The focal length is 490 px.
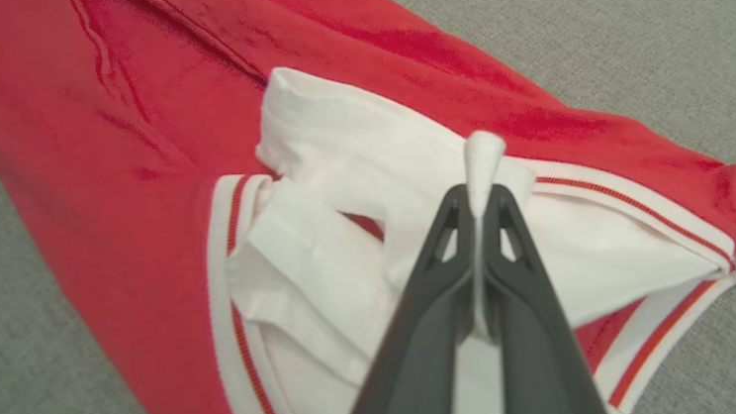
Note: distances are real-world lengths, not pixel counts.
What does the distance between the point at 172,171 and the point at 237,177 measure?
0.032 metres

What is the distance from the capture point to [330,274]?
0.453ft

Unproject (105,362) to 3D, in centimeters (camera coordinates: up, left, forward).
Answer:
(-4.6, 7.7, 16.6)

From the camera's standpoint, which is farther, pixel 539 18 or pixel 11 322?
pixel 539 18

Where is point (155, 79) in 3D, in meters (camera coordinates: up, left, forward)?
(0.051, 0.083, 0.206)

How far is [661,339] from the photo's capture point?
0.147 metres

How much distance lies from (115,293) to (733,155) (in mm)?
236

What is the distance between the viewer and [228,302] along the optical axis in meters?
0.150

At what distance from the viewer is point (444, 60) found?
0.193m

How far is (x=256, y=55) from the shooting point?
19.9 centimetres

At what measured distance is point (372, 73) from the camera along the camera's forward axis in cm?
18.8

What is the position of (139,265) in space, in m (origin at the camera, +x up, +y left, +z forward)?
(-0.017, 0.068, 0.165)

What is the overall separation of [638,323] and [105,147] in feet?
0.629

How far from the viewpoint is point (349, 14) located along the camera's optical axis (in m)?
0.203

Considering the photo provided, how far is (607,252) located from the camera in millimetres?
137

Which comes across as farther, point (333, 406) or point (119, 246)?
point (119, 246)

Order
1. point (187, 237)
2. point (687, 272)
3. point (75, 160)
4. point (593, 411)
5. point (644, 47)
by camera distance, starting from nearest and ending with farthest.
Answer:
point (593, 411) < point (687, 272) < point (187, 237) < point (75, 160) < point (644, 47)

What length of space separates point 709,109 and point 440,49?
12.8 centimetres

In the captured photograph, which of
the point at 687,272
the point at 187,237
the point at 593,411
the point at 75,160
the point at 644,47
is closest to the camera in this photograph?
the point at 593,411

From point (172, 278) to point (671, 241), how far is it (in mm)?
150

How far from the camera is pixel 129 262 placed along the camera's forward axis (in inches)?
6.58

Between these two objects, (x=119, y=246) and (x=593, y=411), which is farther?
(x=119, y=246)

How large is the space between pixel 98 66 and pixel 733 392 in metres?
0.255
